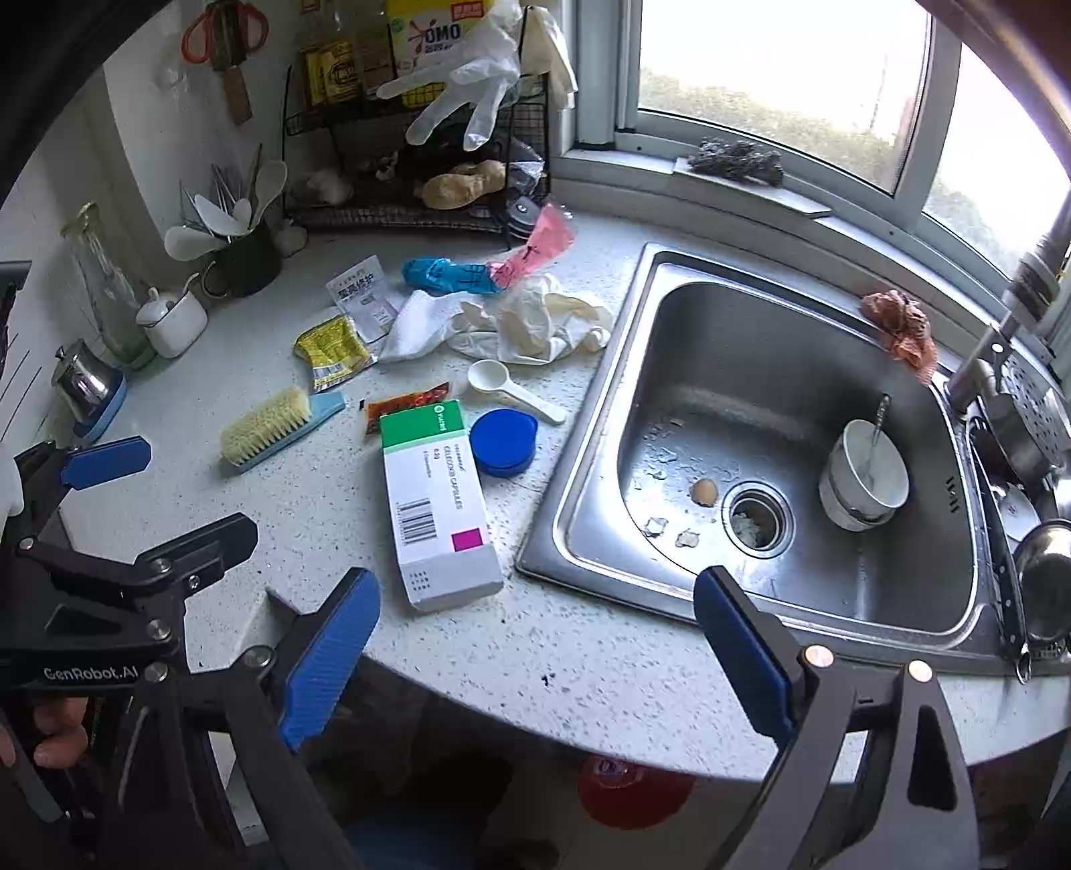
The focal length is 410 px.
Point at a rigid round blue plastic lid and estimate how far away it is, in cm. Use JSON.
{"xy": [503, 436], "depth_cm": 25.9}
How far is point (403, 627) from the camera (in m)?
0.213
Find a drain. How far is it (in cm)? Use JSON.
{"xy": [756, 518], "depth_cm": 46.6}
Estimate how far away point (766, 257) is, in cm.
43.3
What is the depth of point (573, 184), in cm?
45.5
